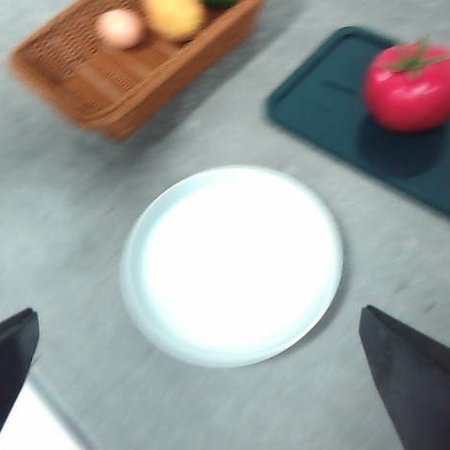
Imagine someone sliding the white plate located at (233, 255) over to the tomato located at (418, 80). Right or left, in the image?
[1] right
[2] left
[1]
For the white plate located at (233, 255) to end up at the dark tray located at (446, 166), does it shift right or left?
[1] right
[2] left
[1]
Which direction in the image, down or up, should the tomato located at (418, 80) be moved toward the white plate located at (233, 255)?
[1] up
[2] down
[2]
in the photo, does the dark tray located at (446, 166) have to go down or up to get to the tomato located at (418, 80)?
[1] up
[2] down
[1]
